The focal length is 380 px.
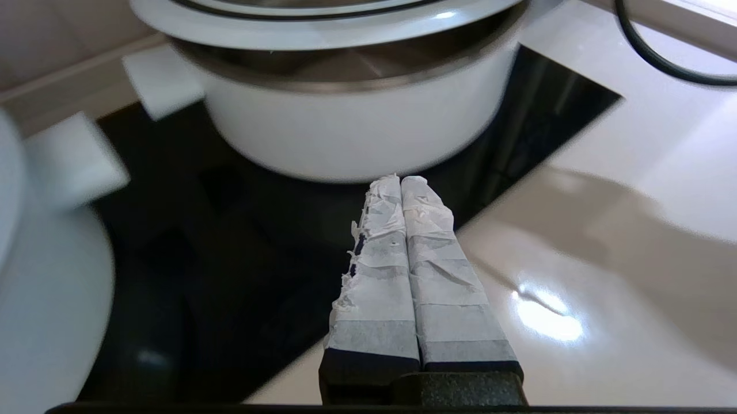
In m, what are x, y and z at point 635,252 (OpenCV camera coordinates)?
(0.215, 0.032, 0.300)

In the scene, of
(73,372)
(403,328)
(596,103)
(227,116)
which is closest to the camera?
(403,328)

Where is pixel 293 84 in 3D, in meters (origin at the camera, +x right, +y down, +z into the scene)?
(-0.051, -0.086, 0.249)

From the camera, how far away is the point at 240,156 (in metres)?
0.376

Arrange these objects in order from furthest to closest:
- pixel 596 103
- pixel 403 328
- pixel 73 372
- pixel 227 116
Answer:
pixel 596 103 → pixel 227 116 → pixel 73 372 → pixel 403 328

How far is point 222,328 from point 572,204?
1.001 feet

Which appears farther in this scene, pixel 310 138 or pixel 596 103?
pixel 596 103

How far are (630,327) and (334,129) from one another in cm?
26.1

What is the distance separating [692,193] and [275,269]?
36.6 centimetres

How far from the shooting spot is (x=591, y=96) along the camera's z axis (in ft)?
1.312

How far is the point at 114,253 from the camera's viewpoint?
312 mm

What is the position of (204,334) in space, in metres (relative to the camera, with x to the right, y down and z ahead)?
(-0.121, 0.090, 0.272)

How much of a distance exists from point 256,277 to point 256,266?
0.010 m

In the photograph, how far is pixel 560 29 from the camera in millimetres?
475

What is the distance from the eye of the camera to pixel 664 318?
10.67 inches

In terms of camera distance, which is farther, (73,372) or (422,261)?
(73,372)

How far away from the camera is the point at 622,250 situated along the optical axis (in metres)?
0.302

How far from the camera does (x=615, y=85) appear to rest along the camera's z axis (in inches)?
16.04

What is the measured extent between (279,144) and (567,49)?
374 millimetres

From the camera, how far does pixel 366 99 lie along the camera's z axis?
0.255 meters

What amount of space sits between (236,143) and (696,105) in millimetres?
465

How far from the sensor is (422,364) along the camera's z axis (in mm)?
75
